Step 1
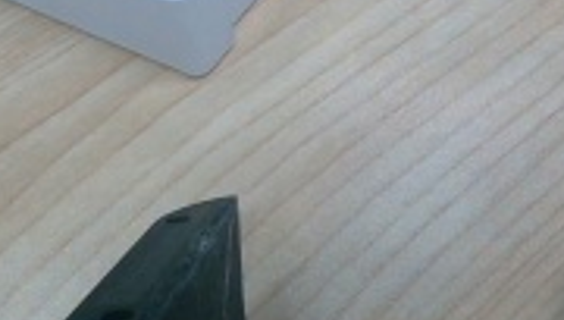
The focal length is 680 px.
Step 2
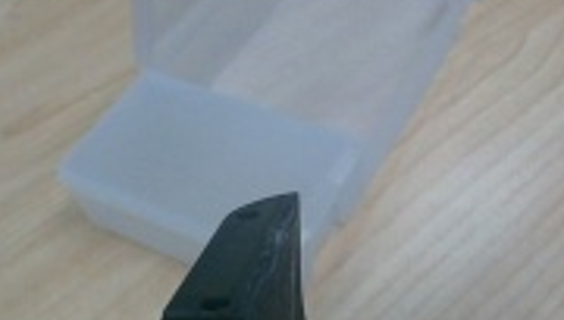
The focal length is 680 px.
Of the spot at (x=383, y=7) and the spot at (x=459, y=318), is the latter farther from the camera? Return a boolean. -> false
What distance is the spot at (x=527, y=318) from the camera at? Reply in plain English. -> Roughly 165 millimeters from the viewpoint.
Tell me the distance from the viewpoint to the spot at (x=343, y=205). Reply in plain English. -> About 187 millimeters from the camera.
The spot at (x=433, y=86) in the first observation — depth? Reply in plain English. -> I'd estimate 129 millimeters.
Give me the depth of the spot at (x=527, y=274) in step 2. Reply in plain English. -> Approximately 173 millimeters.
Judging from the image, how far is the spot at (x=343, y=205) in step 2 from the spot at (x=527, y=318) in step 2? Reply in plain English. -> About 58 millimeters apart.
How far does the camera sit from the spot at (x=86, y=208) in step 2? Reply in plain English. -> Depth: 198 millimeters.
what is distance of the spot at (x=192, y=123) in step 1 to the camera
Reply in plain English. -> The depth is 130 millimeters.
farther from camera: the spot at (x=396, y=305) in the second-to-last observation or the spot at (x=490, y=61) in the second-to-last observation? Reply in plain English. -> The spot at (x=490, y=61) in the second-to-last observation sits farther back.
